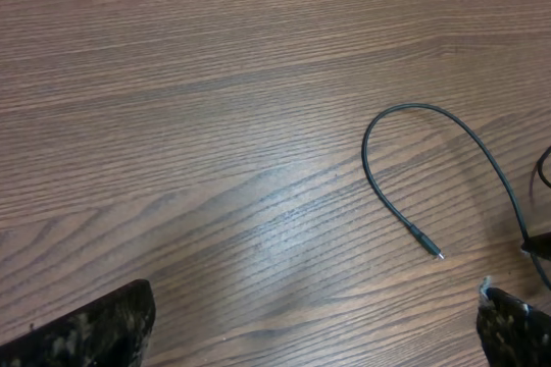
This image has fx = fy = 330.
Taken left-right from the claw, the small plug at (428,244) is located 3.9 inches to the right.
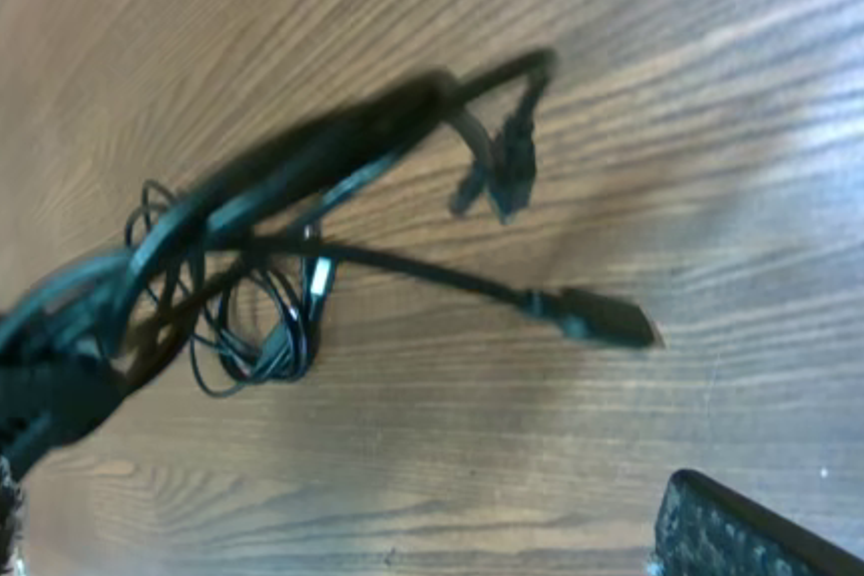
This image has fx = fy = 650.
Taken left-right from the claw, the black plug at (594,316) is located 3.7 inches to the right.
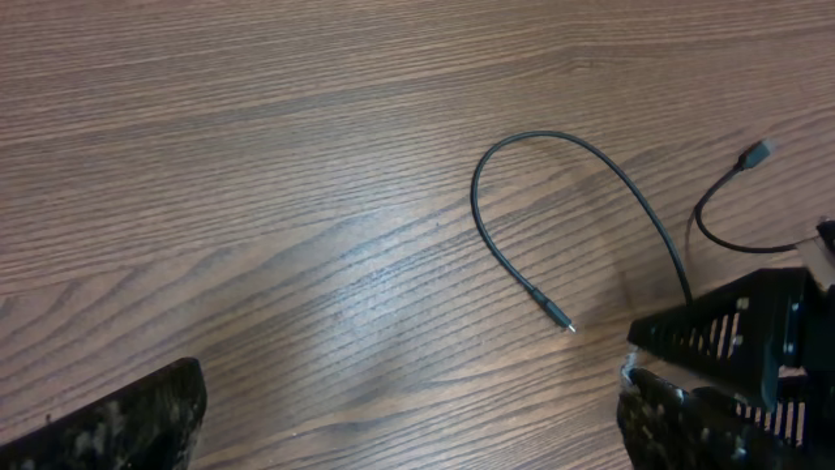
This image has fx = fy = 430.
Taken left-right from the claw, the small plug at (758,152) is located 12.0 inches to the right.
